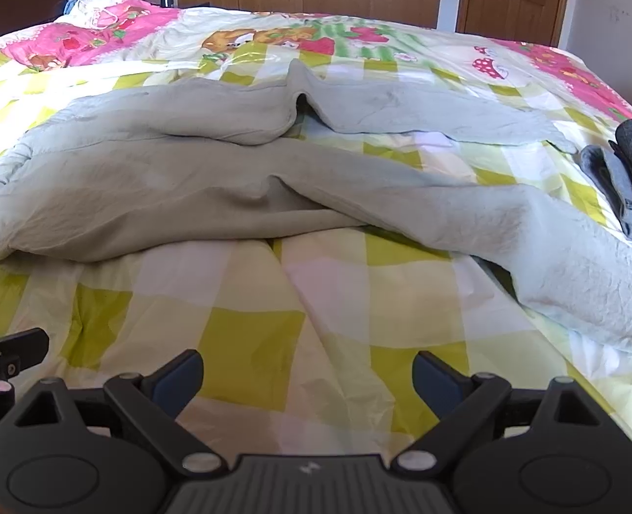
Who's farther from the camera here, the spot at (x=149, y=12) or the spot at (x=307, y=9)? the spot at (x=307, y=9)
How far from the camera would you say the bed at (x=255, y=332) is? 8 inches
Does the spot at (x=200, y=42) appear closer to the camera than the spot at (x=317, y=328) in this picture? no
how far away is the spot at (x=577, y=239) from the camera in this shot 10 inches
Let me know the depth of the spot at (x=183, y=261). 9 inches
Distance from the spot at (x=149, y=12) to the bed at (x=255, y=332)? 55 inches
